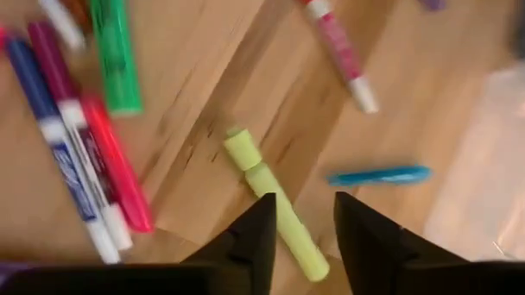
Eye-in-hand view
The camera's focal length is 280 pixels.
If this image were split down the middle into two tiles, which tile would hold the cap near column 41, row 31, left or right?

left

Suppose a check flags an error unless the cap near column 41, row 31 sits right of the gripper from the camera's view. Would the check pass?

no

